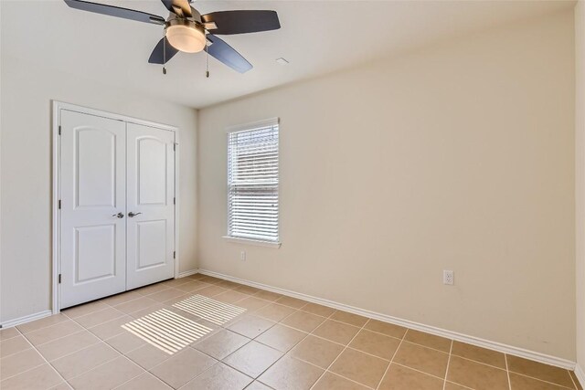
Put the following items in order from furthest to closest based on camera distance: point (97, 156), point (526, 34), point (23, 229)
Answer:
1. point (97, 156)
2. point (23, 229)
3. point (526, 34)

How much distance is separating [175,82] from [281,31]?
5.24 ft

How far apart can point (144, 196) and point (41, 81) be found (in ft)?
5.05

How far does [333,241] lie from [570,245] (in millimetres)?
1823

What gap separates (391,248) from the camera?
259 centimetres

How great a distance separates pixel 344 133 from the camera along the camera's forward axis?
2.86 metres

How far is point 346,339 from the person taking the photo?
7.58 ft

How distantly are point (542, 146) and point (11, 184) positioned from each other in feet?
14.6

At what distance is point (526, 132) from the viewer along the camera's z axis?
2.04 m

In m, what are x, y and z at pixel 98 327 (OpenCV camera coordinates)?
(-1.78, 1.21, 2.53)

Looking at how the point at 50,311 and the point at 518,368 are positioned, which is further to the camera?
the point at 50,311

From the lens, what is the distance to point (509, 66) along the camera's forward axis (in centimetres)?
210

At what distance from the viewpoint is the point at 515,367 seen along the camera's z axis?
6.34ft

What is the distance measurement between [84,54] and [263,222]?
8.04ft

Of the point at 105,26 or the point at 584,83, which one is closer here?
the point at 584,83

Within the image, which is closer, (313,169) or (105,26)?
(105,26)

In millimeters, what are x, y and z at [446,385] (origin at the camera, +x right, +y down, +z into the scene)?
(981, 1217, 1759)

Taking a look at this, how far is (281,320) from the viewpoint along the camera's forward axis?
2.67 meters

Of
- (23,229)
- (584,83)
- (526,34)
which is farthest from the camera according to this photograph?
(23,229)

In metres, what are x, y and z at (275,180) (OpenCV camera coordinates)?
(-0.21, -0.18, 3.40)

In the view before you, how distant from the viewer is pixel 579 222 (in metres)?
1.82

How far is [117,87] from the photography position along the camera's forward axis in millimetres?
3268

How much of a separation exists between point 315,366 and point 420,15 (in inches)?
104
